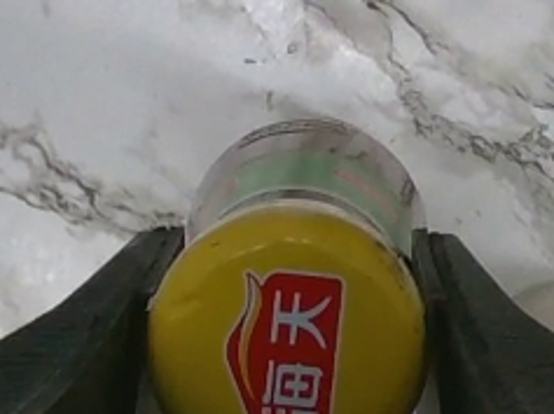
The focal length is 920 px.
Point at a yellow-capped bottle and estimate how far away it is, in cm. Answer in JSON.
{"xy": [284, 323], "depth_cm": 10.6}
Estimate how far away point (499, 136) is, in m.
0.29
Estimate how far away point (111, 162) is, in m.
0.29
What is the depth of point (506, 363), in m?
0.09
